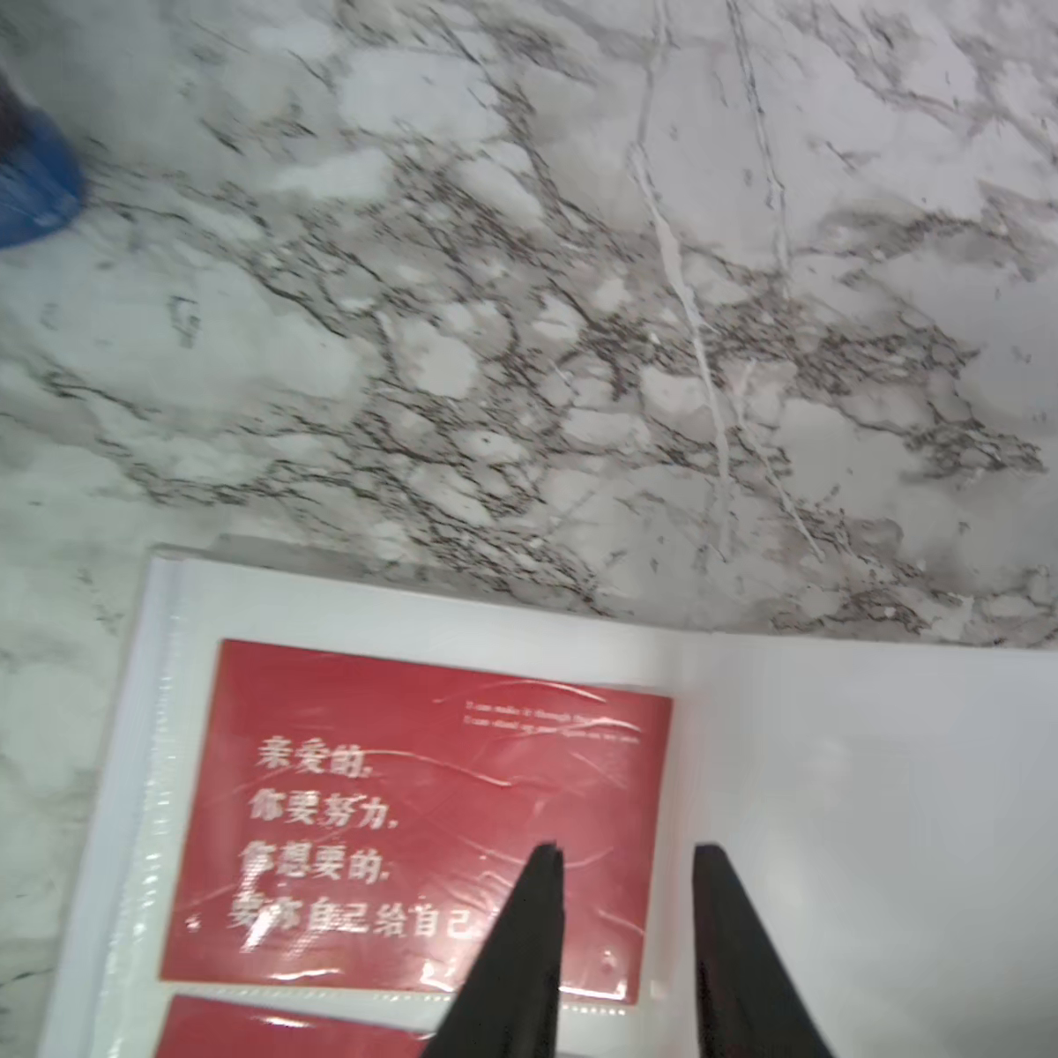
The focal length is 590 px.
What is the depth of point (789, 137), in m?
0.24
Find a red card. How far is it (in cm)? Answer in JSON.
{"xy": [390, 780], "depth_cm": 18.2}
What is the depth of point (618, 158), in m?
0.22
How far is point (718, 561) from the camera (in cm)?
21.8
